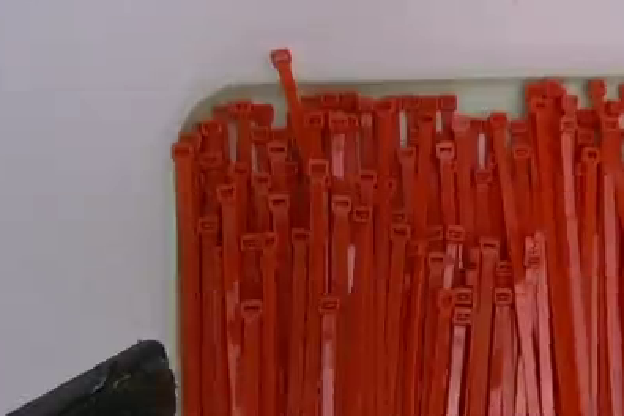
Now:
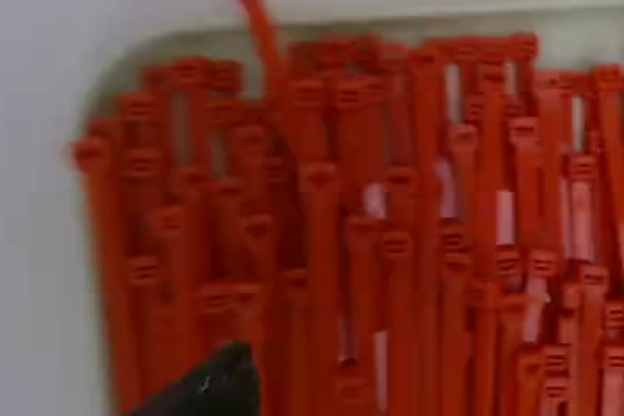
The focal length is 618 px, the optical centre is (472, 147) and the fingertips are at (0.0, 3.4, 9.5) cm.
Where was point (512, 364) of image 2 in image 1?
[434, 296]
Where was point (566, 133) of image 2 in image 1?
[474, 156]
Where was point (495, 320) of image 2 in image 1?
[424, 266]
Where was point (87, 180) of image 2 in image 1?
[179, 167]
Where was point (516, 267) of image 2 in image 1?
[438, 235]
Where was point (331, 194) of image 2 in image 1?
[324, 180]
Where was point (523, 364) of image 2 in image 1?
[441, 297]
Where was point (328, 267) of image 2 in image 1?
[320, 225]
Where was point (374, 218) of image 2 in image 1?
[349, 197]
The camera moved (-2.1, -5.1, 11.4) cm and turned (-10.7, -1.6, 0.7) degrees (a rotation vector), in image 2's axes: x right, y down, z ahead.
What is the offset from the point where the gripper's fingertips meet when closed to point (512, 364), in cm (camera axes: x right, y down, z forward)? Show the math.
Same point in image 1: (434, 296)
Lens distortion: small
Corrected for the turn = (434, 296) rotated by (10.7, 1.6, -0.7) degrees = (453, 178)
Disparity in y = 178 - 364 = -186 px
Pixels from centre = 178 - 147 = 31 px
Depth = (focal length * move down - pixels from centre * move ahead) / disparity = (618 * (-5.1) - 31 * 11.4) / (-186) = (-3151.8 - 353.4) / (-186) = -3505.2 / (-186) = 18.8 cm
Right of the camera = (x - centre x) * depth / focal length = (512 - 472) * 18.8 / 618 = 1.2 cm
Down from the camera = (y - centre y) * depth / focal length = (364 - 147) * 18.8 / 618 = 6.6 cm
From the fingertips = (right, down, depth) - fingertips = (1.2, 6.6, 18.8) - (0.0, 3.4, 9.5) = (1.2, 3.2, 9.3) cm
Between the fingers? no
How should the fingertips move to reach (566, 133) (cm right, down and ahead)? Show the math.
Same point in image 1: (474, 156)
Lens distortion: small
Corrected for the turn = (474, 156) rotated by (10.7, 1.6, -0.7) degrees = (491, 39)
Disparity in y = 39 - 133 = -94 px
Pixels from centre = 39 - 147 = -108 px
Depth = (focal length * move down - pixels from centre * move ahead) / disparity = (618 * (-5.1) - (-108) * 11.4) / (-94) = (-3151.8 - (-1231.2)) / (-94) = -1920.6 / (-94) = 20.4 cm
Right of the camera = (x - centre x) * depth / focal length = (566 - 472) * 20.4 / 618 = 3.1 cm
Down from the camera = (y - centre y) * depth / focal length = (133 - 147) * 20.4 / 618 = -0.5 cm
From the fingertips = (right, down, depth) - fingertips = (3.1, -0.5, 20.4) - (0.0, 3.4, 9.5) = (3.1, -3.9, 10.9) cm
Between the fingers? no
